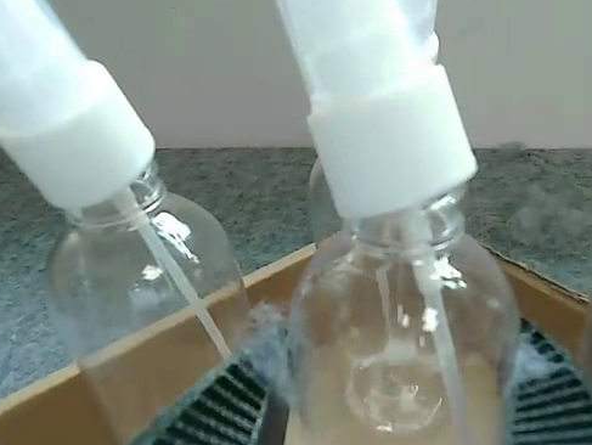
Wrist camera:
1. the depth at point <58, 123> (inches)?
3.8 inches
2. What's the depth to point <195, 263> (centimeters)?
12.0 centimeters
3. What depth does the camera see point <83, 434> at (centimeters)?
16.7 centimeters
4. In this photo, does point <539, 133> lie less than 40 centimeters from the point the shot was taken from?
yes
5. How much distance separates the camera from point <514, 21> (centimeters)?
28.6 centimeters
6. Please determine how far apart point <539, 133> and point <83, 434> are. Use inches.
10.9 inches
